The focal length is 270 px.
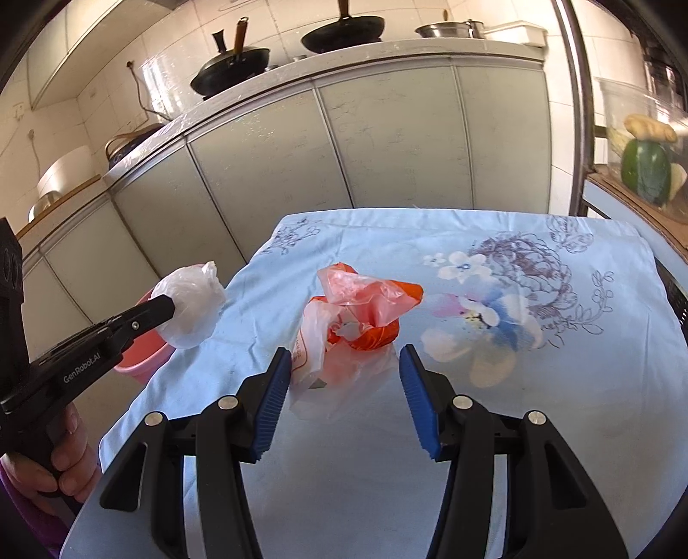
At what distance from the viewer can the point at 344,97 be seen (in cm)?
57.2

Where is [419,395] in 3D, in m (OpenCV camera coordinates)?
(0.027, 0.041, 0.088)

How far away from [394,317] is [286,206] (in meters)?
0.713

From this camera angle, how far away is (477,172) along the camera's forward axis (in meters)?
0.722

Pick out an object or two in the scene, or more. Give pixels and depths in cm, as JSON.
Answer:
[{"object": "orange bag", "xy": [357, 310], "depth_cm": 11.7}]

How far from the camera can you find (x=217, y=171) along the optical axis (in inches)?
25.89

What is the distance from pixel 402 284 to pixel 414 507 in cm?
12.8

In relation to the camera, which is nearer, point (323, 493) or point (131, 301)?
point (323, 493)

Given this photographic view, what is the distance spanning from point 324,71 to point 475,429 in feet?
2.459

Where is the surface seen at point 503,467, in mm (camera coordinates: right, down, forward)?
(93, 108, 107)

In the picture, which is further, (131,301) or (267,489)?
(131,301)

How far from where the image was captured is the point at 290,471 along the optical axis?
0.459 ft

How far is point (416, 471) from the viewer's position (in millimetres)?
124

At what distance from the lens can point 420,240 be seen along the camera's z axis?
0.287 metres

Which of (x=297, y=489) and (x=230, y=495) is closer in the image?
(x=230, y=495)

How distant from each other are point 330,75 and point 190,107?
89.6 centimetres

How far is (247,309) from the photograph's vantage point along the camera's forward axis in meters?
0.281

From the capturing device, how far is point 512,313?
0.186 metres
